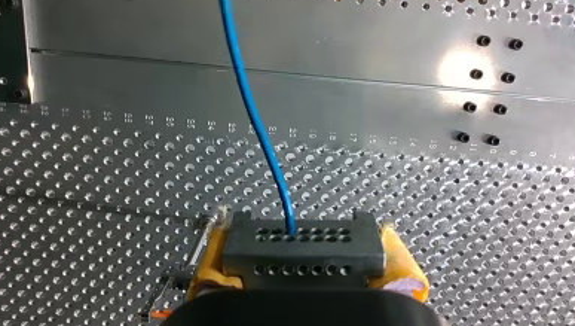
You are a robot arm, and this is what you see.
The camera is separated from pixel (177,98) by 433 millimeters.
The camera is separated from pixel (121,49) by 421 millimeters.
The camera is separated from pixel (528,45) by 415 millimeters.
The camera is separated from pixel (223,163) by 450 millimeters.
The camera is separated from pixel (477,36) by 414 millimeters.
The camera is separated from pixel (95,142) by 445 millimeters.
